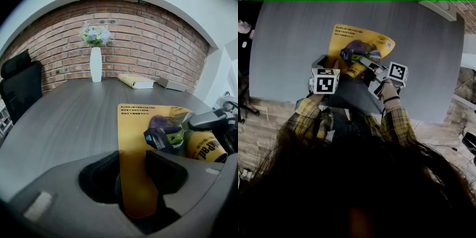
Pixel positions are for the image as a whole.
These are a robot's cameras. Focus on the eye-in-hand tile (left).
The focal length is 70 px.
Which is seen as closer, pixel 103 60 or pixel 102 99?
pixel 102 99

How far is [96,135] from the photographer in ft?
0.466

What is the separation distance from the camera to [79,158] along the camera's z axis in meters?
0.107

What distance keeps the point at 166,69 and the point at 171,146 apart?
69.3cm

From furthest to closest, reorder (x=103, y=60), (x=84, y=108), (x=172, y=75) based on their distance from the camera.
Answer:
(x=172, y=75)
(x=103, y=60)
(x=84, y=108)

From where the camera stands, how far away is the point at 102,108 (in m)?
0.210

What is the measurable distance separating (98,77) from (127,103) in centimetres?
33.1

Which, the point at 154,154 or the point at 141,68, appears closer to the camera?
the point at 154,154

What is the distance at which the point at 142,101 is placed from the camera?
9.79 inches

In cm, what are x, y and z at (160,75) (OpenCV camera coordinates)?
(36.0, -40.5, 50.0)

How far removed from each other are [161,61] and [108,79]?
47.2cm

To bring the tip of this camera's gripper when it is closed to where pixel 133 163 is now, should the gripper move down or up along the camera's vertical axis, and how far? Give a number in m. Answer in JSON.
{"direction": "down", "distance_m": 0.021}

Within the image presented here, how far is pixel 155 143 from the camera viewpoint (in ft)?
0.403

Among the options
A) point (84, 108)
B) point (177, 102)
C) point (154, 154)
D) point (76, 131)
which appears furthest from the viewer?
point (177, 102)

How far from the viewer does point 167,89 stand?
1.415 feet

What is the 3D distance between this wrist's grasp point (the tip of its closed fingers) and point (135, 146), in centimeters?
1.4

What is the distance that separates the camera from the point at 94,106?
21.7 cm

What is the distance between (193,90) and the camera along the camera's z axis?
55.8 cm

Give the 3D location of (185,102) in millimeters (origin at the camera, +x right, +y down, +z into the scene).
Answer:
(366, -93, 280)

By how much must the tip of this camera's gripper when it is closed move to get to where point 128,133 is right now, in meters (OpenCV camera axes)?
(-0.010, -0.021, 0.036)

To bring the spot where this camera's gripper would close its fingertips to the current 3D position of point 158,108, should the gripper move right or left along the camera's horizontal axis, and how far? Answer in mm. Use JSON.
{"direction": "right", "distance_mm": 108}

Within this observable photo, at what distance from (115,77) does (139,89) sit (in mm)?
293

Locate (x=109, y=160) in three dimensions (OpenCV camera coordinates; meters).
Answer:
(-0.011, 0.044, 0.069)

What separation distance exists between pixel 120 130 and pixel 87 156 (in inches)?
3.12

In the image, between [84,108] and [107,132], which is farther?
[84,108]

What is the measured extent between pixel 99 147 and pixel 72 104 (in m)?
0.196

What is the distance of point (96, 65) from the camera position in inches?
14.42
